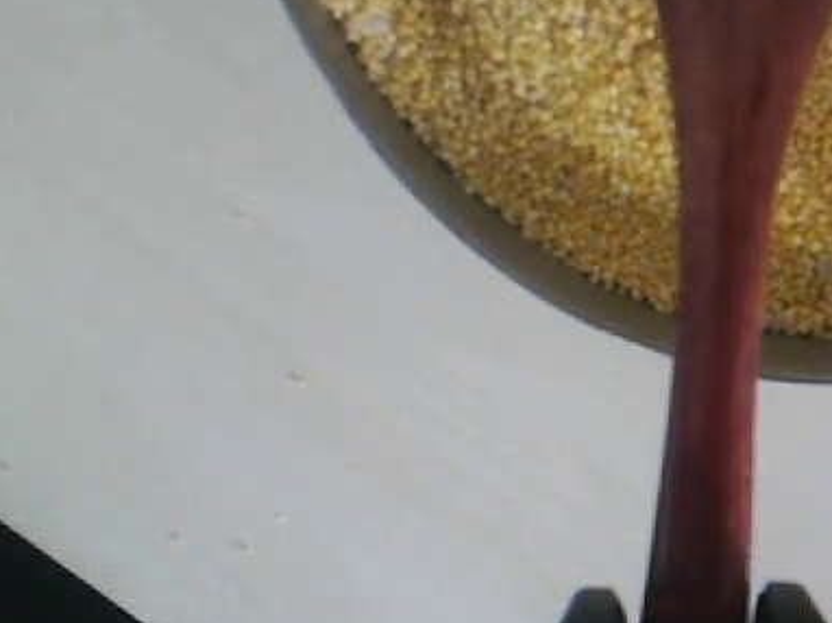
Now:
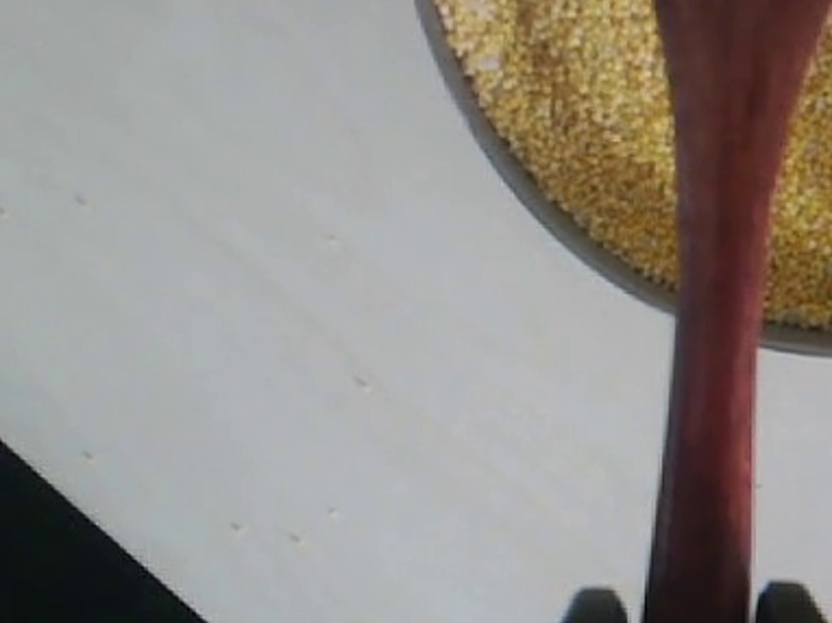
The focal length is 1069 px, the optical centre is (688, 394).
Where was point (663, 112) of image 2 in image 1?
[601, 82]
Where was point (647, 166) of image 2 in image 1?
[587, 150]
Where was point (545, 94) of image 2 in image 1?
[453, 61]
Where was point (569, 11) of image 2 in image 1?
out of view
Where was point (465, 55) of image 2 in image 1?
[344, 17]
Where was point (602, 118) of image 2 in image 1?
[525, 91]
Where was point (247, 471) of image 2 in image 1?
[179, 477]
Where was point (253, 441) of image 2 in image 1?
[182, 444]
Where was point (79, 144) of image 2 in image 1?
out of view
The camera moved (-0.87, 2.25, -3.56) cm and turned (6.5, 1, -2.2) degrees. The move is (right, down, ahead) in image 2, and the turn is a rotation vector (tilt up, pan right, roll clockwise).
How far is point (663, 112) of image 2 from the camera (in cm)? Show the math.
Same point in image 1: (601, 82)
Lens distortion: small
With the camera's turn undone = (601, 82) rotated by (-6.5, -1, 2.2) degrees = (594, 206)
Disparity in y = 206 - 112 = 94 px
Pixels from centre = 206 - 394 = -188 px
Depth = (focal length * move down - pixels from centre * move ahead) / disparity = (1069 * 2.25 - (-188) * (-3.56)) / 94 = (2405.25 - 669.28) / 94 = 1735.97 / 94 = 18.5 cm
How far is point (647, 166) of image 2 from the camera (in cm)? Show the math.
Same point in image 1: (587, 150)
Lens distortion: small
With the camera's turn undone = (587, 150) rotated by (-6.5, -1, 2.2) degrees = (577, 271)
Disparity in y = 271 - 166 = 105 px
Pixels from centre = 271 - 394 = -123 px
Depth = (focal length * move down - pixels from centre * move ahead) / disparity = (1069 * 2.25 - (-123) * (-3.56)) / 105 = (2405.25 - 437.88) / 105 = 1967.37 / 105 = 18.7 cm
